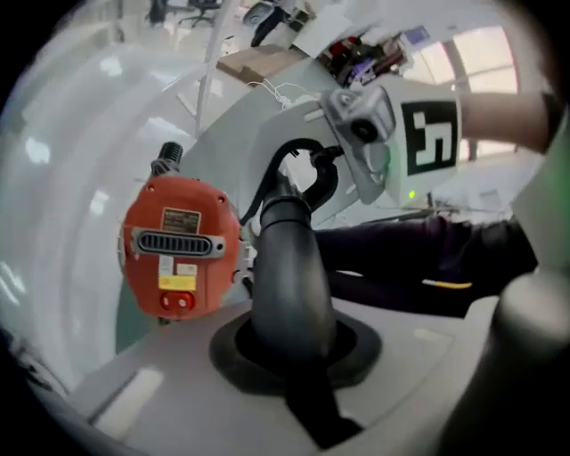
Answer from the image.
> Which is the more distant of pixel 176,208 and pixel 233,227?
Pixel 233,227 is further away.
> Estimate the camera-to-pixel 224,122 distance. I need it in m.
About 0.633 m from the camera.
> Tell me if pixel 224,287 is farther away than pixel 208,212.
Yes.
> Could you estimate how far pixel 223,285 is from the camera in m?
I'd estimate 0.236 m.
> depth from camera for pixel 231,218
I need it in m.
Approximately 0.237 m.
